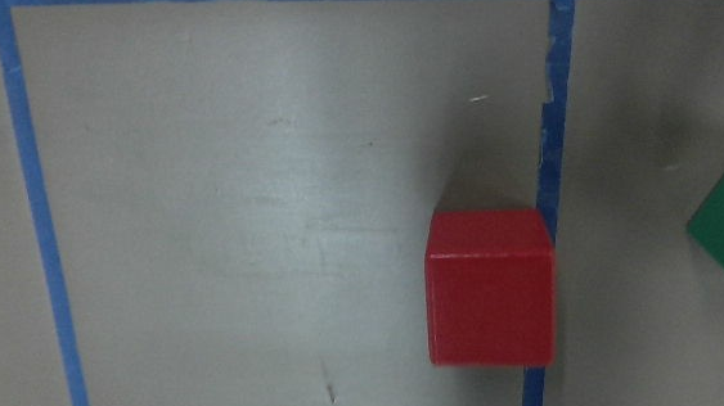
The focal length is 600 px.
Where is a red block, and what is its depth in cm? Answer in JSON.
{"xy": [491, 258], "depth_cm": 22.0}
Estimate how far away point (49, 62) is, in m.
0.261
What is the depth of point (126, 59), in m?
0.258
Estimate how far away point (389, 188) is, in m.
0.268
